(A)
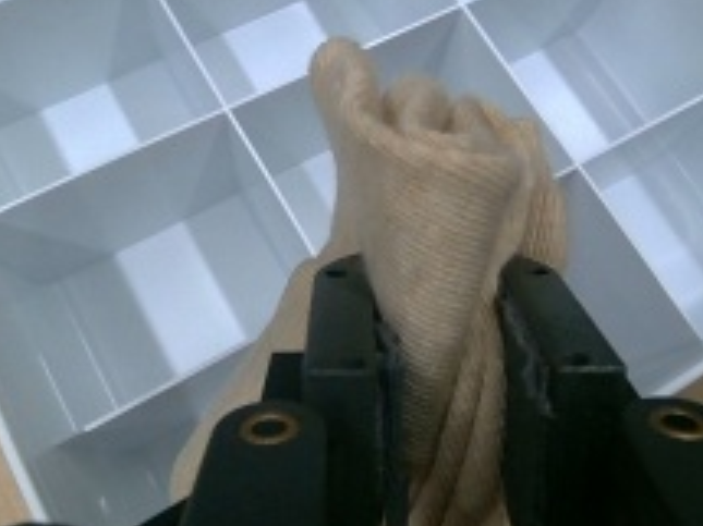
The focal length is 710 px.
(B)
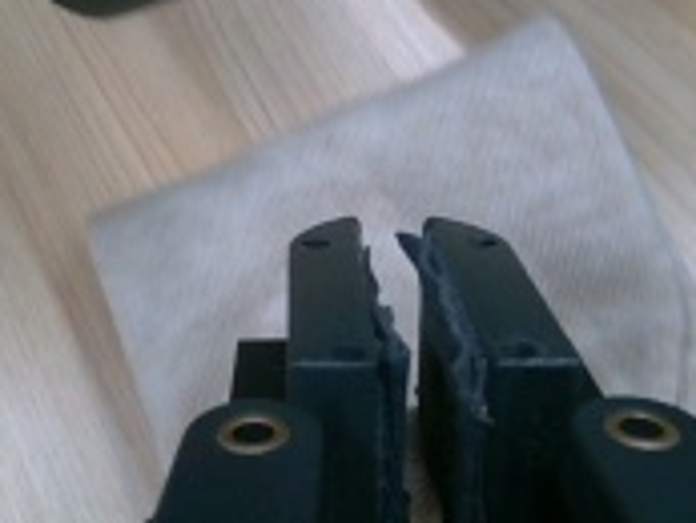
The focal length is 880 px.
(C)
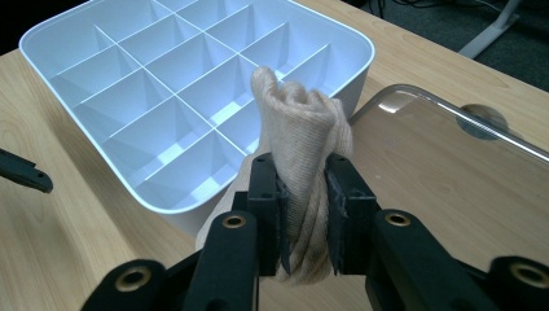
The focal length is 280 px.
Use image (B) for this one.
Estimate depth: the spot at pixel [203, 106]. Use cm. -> About 17.7 cm.
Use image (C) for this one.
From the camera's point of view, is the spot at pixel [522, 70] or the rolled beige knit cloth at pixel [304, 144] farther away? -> The spot at pixel [522, 70].
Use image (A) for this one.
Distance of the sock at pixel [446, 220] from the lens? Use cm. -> About 8.4 cm.
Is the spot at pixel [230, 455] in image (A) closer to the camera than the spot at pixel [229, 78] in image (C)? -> Yes.
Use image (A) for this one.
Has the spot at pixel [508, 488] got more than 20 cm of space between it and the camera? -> No.
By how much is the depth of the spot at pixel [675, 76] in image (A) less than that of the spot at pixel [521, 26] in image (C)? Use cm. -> 109.6 cm.
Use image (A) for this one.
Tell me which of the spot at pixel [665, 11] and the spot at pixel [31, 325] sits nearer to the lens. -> The spot at pixel [31, 325].
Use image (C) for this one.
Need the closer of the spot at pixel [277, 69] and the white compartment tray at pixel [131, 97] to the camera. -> The white compartment tray at pixel [131, 97].
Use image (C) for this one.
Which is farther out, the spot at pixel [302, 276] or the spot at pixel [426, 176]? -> The spot at pixel [426, 176].
